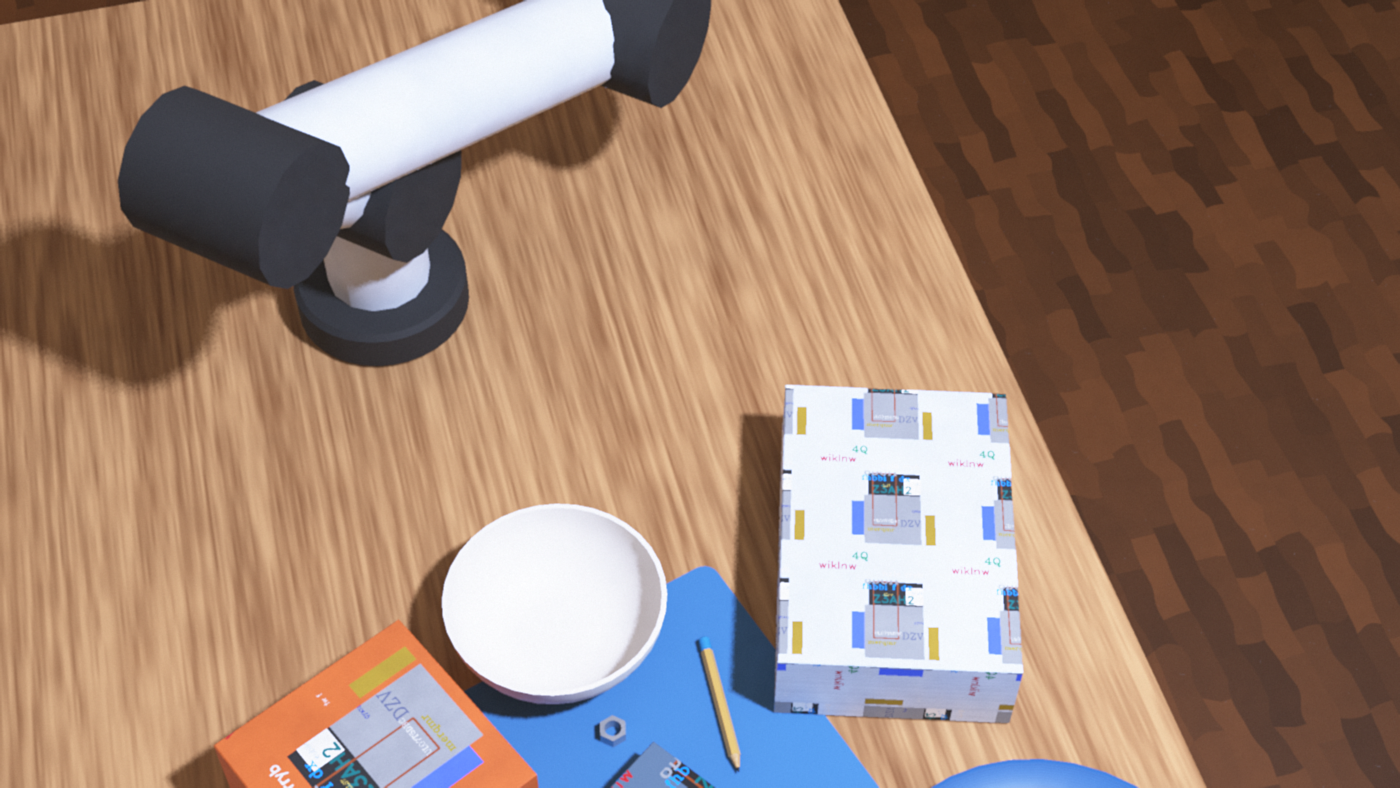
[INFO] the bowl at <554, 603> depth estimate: 131 cm
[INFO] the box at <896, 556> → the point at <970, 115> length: 149 cm
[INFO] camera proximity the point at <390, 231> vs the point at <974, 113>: The point at <390, 231>
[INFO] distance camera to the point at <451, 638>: 124 cm
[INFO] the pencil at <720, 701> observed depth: 126 cm
